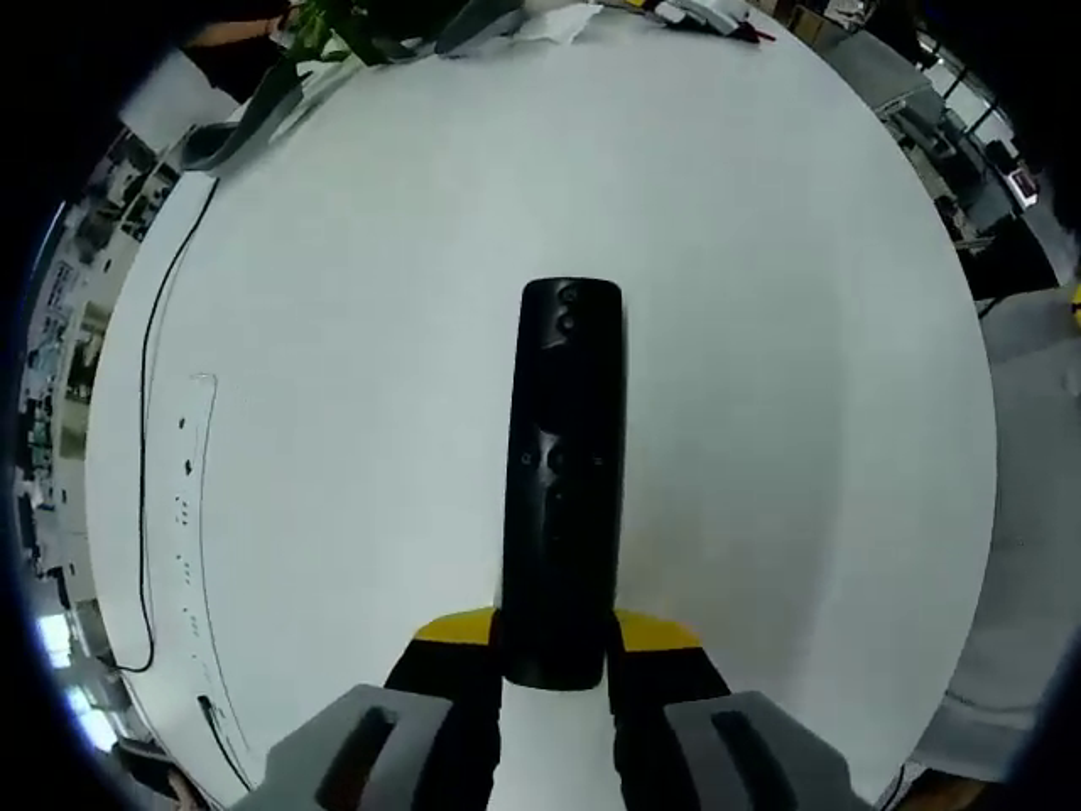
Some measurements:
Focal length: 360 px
Along the camera's viewing axis, the black remote control is 110 mm out.
The black remote control is roughly 35 mm across.
